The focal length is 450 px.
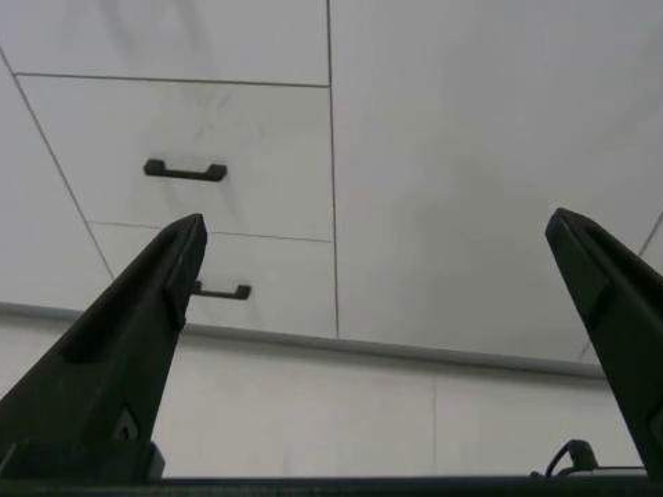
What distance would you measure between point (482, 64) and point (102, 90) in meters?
0.414

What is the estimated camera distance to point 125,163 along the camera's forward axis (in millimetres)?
585

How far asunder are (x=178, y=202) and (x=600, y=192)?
0.517 meters

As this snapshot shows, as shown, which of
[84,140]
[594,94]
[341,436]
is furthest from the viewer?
[341,436]

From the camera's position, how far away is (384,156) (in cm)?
51.3

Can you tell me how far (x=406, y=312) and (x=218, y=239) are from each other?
293 mm

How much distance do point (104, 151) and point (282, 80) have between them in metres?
0.260

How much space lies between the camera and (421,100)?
0.464 m

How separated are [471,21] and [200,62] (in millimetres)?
274

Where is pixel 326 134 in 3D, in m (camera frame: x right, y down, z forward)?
(-0.005, -0.126, 0.508)

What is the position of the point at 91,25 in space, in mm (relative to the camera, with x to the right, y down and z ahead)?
(-247, -230, 478)

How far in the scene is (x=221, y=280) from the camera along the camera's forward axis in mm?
695

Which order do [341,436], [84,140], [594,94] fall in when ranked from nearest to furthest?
[594,94], [84,140], [341,436]

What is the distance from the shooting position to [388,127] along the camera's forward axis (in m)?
0.489

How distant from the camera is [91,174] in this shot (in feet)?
1.985

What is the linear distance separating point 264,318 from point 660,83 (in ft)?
1.945

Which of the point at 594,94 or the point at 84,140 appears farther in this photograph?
the point at 84,140

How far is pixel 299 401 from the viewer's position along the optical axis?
30.32 inches

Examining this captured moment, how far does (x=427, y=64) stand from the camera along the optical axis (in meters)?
0.439

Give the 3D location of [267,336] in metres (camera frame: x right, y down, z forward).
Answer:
(-0.118, 0.164, 0.840)

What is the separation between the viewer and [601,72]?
1.374 feet

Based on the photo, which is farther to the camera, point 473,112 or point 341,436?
point 341,436
